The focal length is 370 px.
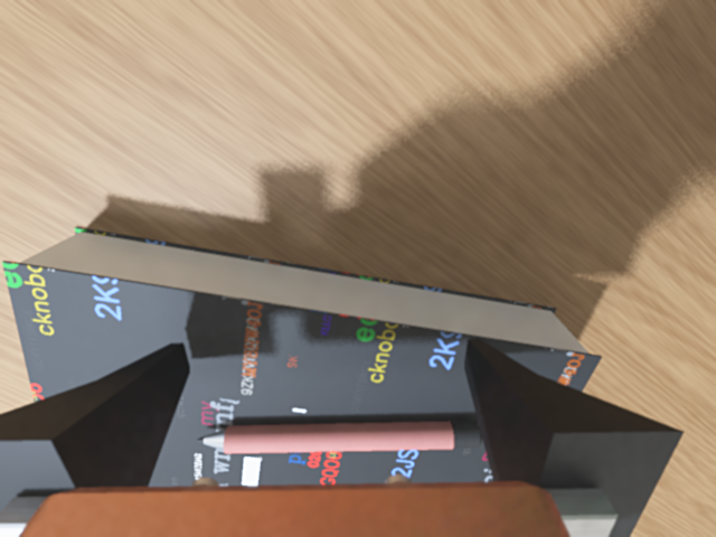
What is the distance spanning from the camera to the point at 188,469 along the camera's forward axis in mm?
151

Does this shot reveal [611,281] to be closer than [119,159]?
No

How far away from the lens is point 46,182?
135 mm

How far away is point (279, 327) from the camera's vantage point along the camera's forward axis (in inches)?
4.82

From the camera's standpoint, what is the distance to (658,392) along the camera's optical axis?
179 mm

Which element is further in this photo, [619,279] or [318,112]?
[619,279]

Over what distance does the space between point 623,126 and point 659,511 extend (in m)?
0.23

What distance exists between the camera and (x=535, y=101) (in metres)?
0.12

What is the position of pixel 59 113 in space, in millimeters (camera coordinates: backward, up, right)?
(-125, 52, -100)

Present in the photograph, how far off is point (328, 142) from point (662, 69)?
0.11m

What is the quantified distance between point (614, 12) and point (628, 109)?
0.03m

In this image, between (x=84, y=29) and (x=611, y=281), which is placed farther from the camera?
(x=611, y=281)

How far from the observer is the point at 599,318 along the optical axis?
16.1 centimetres

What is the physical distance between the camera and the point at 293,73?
4.74 inches

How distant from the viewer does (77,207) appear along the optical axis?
13.9 centimetres

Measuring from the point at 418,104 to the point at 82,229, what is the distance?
0.435 ft

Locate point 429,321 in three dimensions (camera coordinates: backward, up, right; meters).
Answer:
(-0.131, -0.019, 0.025)
